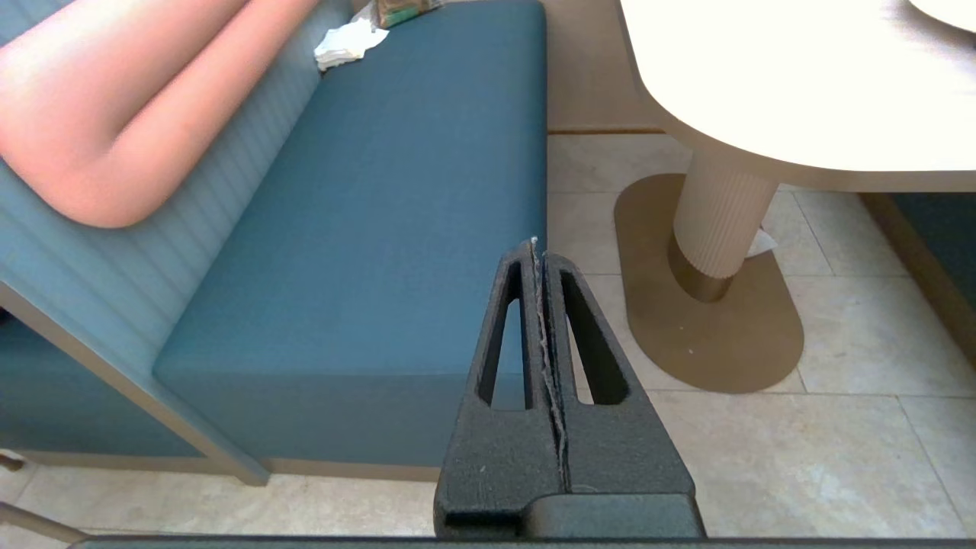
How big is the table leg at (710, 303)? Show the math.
Actual size ≈ 48.2 cm
Opposite edges: (688, 172), (726, 391)
Apparent size = √((726 − 688)² + (391 − 172)²) = 222 px
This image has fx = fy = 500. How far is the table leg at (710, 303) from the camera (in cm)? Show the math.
Depth = focal length × actual size / apparent size = 500 × 48.2 / 222 = 108.6 cm
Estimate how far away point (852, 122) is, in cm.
40.1
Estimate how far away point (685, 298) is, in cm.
121.2
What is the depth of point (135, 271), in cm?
58.7
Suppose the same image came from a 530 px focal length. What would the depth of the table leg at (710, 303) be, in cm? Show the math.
Depth = focal length × actual size / apparent size = 530 × 48.2 / 222 = 115.1 cm
